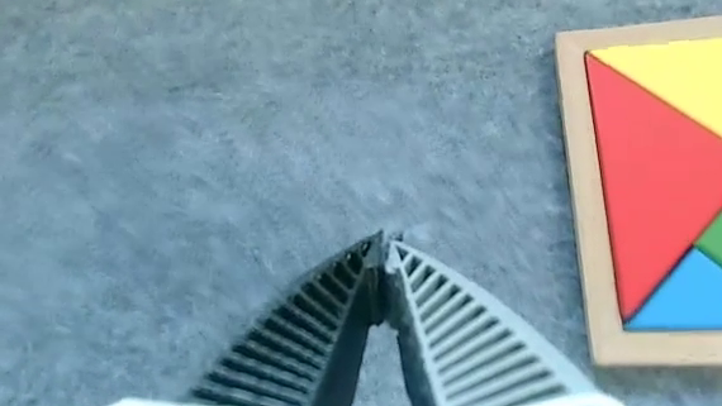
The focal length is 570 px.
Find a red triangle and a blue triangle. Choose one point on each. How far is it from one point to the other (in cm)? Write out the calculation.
Red triangle: pixel (671, 173), depth: about 18.9 cm
Blue triangle: pixel (699, 296), depth: about 17.4 cm
Gap across the image: about 3.7 cm
Depth gap = 18.9 - 17.4 = 1.5 cm
Straight-line distance = sqrt(gap across the image^2 + depth gap^2) = sqrt(3.7^2 + 1.5^2) = 4.0 cm
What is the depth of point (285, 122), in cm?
23.7
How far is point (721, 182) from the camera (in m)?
0.185
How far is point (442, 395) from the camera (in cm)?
8.1
